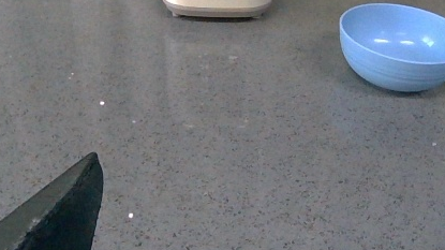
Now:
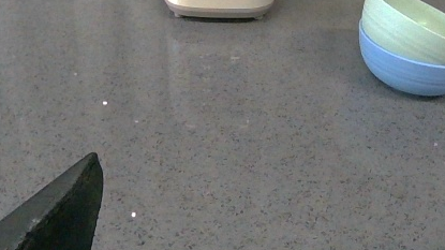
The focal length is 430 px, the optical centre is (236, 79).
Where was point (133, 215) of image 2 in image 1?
[130, 215]
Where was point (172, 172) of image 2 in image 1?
[169, 172]
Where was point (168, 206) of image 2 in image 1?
[166, 207]
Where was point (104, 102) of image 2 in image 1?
[101, 102]
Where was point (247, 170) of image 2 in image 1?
[245, 170]
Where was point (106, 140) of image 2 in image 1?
[103, 140]
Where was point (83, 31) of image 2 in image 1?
[80, 31]
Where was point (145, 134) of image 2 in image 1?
[142, 134]
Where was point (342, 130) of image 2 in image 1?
[340, 130]
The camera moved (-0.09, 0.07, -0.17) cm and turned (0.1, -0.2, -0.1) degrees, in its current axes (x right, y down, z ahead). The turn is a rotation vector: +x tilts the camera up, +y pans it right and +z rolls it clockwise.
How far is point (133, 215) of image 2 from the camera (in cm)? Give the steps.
Same point in image 1: (130, 215)
Lens distortion: small
Without the rotation = (130, 215) rotated by (-0.1, 0.2, 0.1) degrees = (131, 216)
Shift in x = 131 - 133 = -2 px, too small to triangulate
Estimated depth ≈ 30.7 cm
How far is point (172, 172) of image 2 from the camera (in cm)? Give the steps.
Same point in image 1: (169, 172)
Lens distortion: small
Without the rotation = (169, 172) rotated by (-0.1, 0.2, 0.1) degrees = (170, 173)
Shift in x = 170 - 172 = -2 px, too small to triangulate
Estimated depth ≈ 34.4 cm
